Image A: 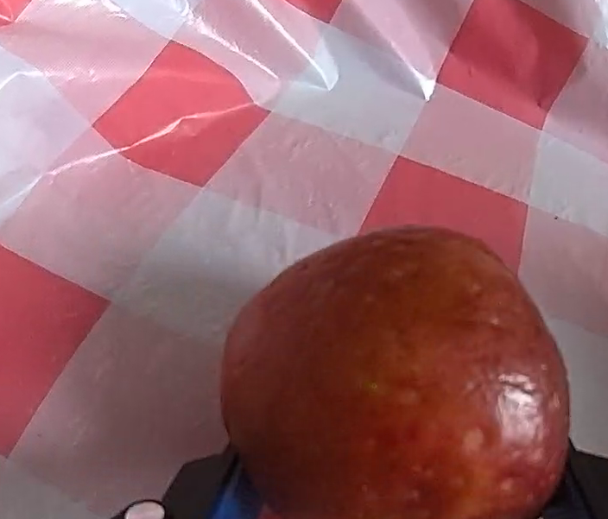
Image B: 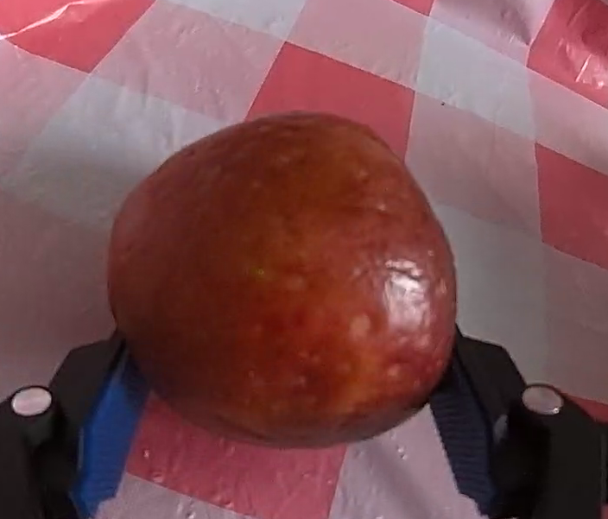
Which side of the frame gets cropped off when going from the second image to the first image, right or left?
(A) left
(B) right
(B)
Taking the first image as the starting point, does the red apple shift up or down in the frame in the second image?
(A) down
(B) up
(B)
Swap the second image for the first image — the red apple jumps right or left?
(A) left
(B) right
(B)
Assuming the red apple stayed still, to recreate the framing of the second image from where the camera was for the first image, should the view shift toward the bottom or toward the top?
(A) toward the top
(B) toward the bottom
(B)
